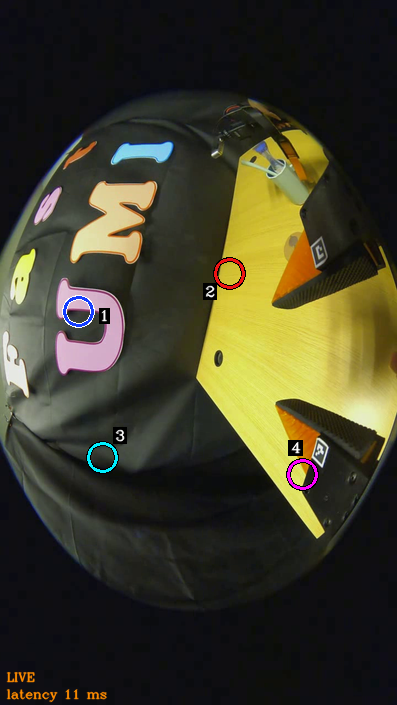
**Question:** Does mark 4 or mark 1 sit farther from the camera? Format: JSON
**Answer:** {"value": "mark 1"}

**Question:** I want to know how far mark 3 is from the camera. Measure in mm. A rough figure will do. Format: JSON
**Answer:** {"value_mm": 554}

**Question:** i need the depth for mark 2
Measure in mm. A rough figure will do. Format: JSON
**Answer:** {"value_mm": 577}

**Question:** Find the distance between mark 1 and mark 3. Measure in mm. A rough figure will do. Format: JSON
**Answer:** {"value_mm": 603}

